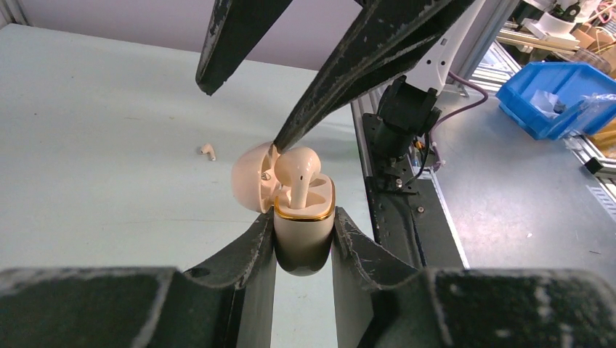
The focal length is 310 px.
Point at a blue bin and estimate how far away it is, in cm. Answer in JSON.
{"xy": [572, 80], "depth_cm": 78.5}
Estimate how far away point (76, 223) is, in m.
0.38
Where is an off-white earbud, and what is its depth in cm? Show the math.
Position in the image: (298, 163)
Opposite edges: (283, 184), (320, 168)
Span in the image = √((320 - 283)² + (184 - 168)²) = 40 px
Physical span ≈ 1.6 cm
Distance = focal length · physical span / span in the image = 310 · 1.6 / 40 = 12.4 cm
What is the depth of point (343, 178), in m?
0.51
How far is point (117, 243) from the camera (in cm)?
37.0
